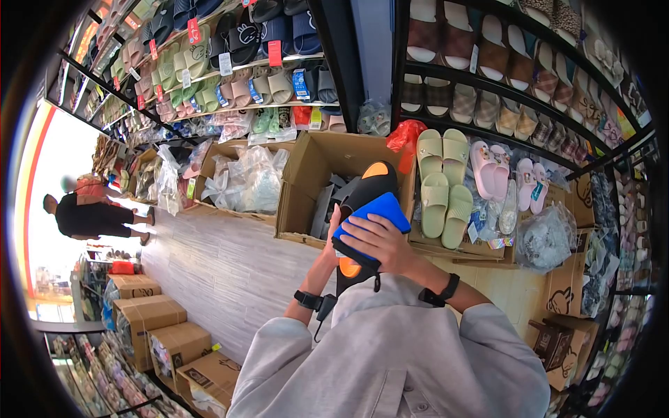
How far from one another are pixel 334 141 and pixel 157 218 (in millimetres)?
2721

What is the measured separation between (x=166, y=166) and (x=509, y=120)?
2103 mm

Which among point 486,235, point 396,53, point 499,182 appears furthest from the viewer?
point 486,235

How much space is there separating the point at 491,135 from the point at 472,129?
11.0 cm

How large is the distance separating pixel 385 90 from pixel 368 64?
0.560 ft

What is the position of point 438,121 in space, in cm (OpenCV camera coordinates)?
(39.7, -36.9, 72.6)

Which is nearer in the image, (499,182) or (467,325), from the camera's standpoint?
(467,325)

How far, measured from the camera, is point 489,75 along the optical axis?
0.41 meters

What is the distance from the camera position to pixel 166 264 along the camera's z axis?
194.4 centimetres

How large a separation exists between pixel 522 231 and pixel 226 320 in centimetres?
240.6

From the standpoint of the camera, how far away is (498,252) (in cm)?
70.0

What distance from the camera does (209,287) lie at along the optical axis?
1.78 m

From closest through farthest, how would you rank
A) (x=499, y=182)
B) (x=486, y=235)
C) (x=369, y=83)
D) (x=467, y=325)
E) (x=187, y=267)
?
(x=467, y=325) < (x=499, y=182) < (x=486, y=235) < (x=369, y=83) < (x=187, y=267)

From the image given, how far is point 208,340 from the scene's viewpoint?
1.59m

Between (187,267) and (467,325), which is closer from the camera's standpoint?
(467,325)

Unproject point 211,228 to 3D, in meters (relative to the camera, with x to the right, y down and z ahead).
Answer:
(-1.299, 0.148, 1.907)

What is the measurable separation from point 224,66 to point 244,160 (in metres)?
0.68

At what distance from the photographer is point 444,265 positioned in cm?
145.9

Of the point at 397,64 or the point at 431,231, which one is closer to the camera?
the point at 397,64

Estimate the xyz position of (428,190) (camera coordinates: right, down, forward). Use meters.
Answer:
(0.315, -0.083, 0.704)

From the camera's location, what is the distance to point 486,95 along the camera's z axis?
0.55 metres

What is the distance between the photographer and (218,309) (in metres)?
1.71

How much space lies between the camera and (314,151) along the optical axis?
1.02 m
